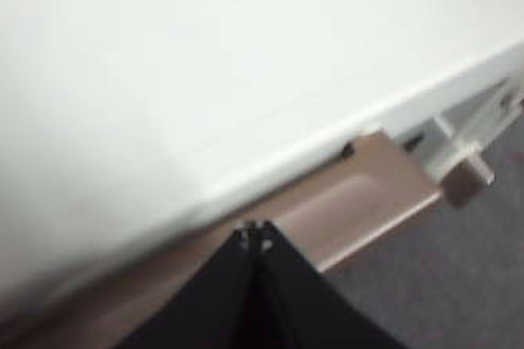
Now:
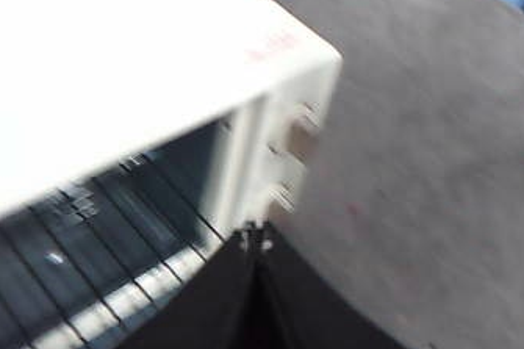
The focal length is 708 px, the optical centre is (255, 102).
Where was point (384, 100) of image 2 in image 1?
out of view
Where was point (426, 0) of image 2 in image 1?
out of view
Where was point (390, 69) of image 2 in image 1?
out of view
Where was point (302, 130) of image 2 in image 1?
out of view
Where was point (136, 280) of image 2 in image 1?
hidden
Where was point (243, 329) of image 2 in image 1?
on the gripper
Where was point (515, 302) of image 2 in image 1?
out of view
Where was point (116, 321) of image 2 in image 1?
hidden
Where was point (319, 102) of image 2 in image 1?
out of view
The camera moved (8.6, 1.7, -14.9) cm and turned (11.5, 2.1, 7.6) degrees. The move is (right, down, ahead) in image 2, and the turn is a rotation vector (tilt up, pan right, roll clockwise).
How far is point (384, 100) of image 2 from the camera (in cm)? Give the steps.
In image 1: out of view, so can't triangulate
Depth ≈ 74.3 cm
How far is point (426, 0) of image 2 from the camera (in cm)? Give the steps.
In image 1: out of view, so can't triangulate
Depth ≈ 91.4 cm
